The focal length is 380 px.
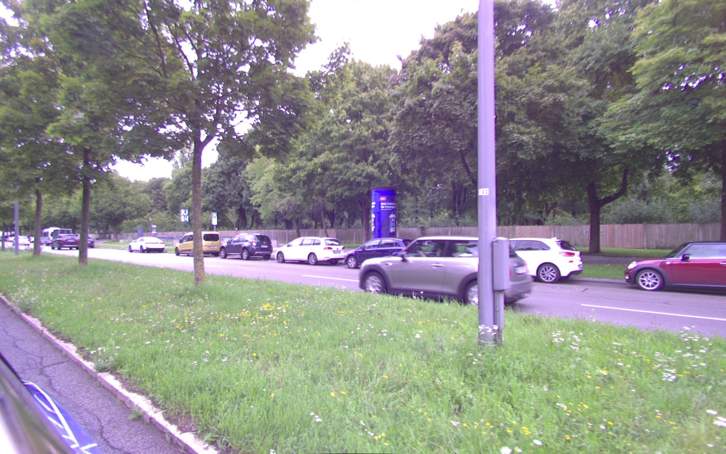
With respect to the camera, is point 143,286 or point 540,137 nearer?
point 143,286

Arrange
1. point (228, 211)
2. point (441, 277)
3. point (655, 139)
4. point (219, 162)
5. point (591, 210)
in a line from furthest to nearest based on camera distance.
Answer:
point (219, 162)
point (228, 211)
point (591, 210)
point (655, 139)
point (441, 277)

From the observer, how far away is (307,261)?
19.8m

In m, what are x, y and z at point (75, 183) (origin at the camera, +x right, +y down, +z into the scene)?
(-9.04, -1.31, 12.10)

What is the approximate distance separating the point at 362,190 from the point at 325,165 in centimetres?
286

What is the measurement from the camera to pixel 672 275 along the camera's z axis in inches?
402

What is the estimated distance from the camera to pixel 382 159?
81.4ft

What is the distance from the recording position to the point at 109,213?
60955 mm

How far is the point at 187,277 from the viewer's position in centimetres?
1130

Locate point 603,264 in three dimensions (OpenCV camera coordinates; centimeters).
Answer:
(1042, 159, 1595)

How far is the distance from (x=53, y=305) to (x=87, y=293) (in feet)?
5.46

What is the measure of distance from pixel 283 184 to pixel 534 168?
16761 millimetres

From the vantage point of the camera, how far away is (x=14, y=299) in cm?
682

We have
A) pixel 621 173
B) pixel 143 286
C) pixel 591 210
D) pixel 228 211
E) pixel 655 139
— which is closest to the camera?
pixel 143 286

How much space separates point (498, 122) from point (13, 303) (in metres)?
9.31

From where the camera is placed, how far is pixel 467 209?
132ft

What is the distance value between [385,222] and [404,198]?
41.6 ft

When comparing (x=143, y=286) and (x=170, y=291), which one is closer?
(x=170, y=291)

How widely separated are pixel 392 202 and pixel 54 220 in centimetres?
8369

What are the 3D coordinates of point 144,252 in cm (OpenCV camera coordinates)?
(-1943, 233, 3443)

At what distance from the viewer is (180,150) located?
7.05 meters

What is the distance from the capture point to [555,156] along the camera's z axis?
19050 millimetres

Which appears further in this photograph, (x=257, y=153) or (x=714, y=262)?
(x=714, y=262)
